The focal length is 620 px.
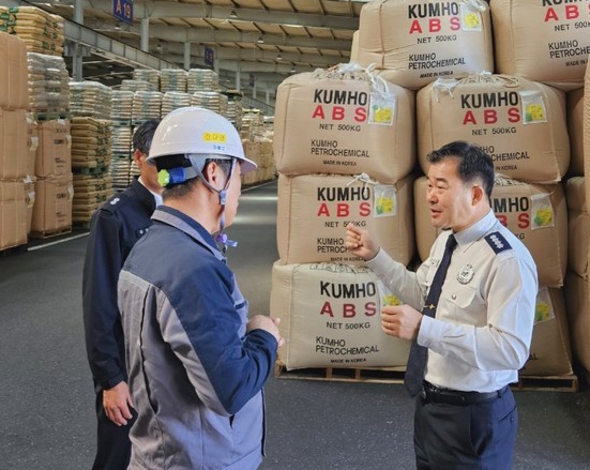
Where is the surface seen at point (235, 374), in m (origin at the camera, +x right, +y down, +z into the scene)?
(-0.12, 0.28, 1.27)

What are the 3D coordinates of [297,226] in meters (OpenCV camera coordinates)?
(0.01, -0.05, 3.98)

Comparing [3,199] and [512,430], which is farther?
[3,199]

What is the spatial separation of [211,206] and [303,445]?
2080 mm

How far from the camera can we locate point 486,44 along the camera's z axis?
3980mm

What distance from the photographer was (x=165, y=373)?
134 cm

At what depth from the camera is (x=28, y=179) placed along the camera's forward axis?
319 inches

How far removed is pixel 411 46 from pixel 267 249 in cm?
543

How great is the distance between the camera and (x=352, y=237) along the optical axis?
7.57 ft

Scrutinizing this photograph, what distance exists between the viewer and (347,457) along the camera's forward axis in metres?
3.03

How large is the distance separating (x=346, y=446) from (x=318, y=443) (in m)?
0.14

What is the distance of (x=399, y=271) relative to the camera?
2.31 metres

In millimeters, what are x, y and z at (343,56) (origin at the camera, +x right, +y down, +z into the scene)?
(1949, -7230, 25266)

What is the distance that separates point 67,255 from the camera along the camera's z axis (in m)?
8.18

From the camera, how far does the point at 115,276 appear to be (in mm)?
2142

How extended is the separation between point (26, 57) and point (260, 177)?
1697 cm

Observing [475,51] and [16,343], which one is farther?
[16,343]

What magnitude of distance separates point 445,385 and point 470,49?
8.71 feet

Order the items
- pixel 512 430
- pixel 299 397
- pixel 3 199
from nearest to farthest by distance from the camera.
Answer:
pixel 512 430 → pixel 299 397 → pixel 3 199

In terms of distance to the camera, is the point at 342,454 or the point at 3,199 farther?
the point at 3,199

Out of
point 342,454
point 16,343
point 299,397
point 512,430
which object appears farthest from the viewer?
point 16,343

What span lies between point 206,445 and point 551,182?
10.0ft

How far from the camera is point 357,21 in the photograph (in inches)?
731
